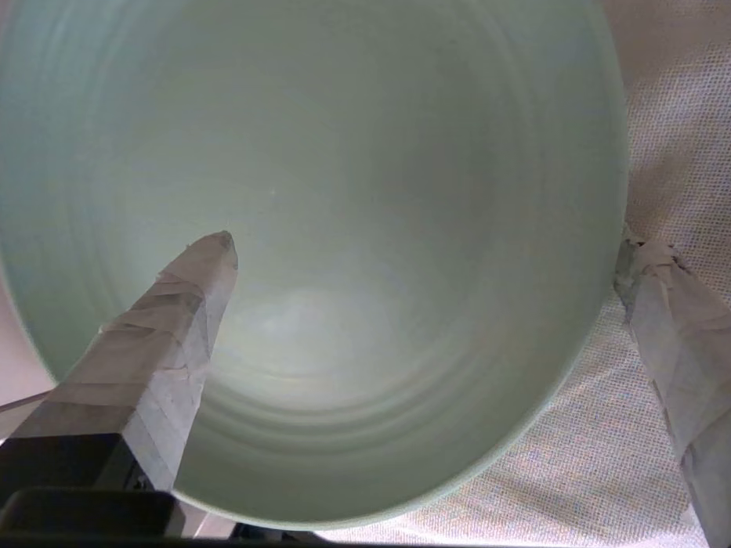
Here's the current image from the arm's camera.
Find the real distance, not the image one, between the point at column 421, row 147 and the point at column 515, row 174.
2.7 cm.
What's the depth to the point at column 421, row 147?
12.8 cm.
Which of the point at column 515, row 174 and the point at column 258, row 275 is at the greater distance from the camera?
The point at column 258, row 275.
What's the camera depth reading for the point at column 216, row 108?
15.5 cm.
